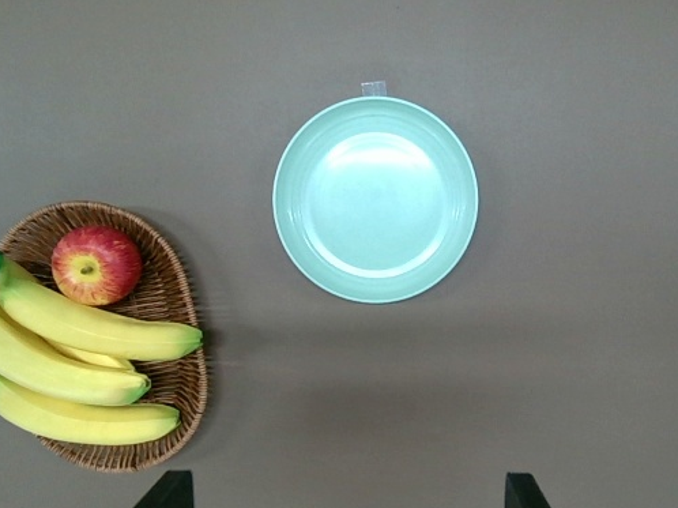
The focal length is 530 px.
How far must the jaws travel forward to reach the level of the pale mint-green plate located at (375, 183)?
37.1 centimeters
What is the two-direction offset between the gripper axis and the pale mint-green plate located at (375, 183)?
right by 0.1 centimeters, up by 13.0 centimeters
